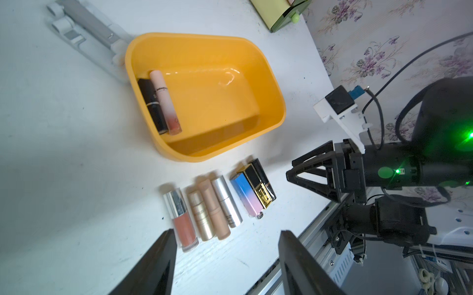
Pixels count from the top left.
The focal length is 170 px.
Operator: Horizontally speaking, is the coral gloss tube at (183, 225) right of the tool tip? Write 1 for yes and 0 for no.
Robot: 0
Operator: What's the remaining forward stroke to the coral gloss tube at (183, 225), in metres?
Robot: 0.084 meters
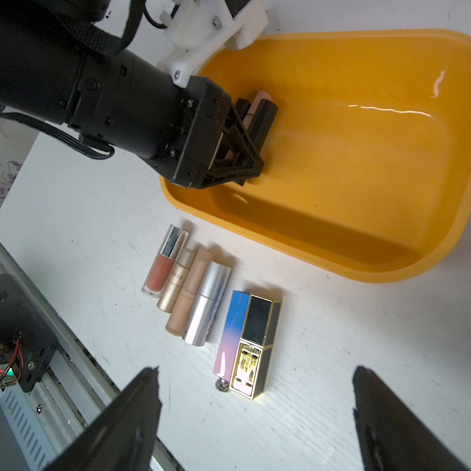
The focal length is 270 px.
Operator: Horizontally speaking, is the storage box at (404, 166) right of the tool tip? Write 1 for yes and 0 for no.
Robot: 1
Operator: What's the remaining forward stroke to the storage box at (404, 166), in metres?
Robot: 0.160 meters
